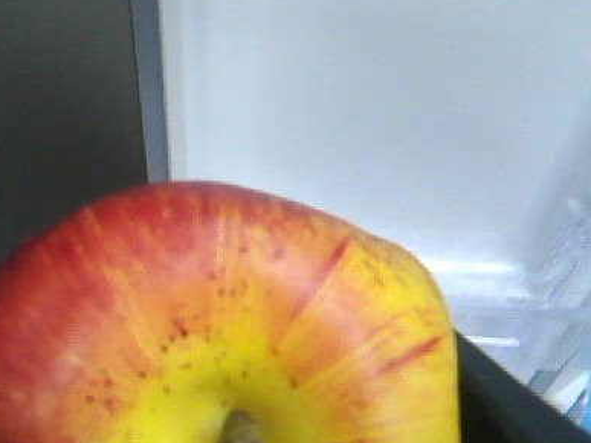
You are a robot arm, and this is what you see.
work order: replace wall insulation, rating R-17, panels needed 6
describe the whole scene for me a red and yellow apple with dark specks fills the lower left of the view, very close to the camera. behind it is a plain, pale white surface with some clear, shiny edges on the right, and a dark panel runs down the upper left. something black and blurry pokes out at the lower right, next to a bit of light blue.
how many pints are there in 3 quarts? there are 6 pints in 3 quarts.
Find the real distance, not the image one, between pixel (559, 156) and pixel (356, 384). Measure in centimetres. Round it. 48 centimeters
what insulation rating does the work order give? the work order gives a rating of R-17.
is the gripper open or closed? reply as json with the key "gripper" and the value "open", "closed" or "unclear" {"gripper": "unclear"}
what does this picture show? a close-up of a red and yellow apple in front of a smooth white surface.
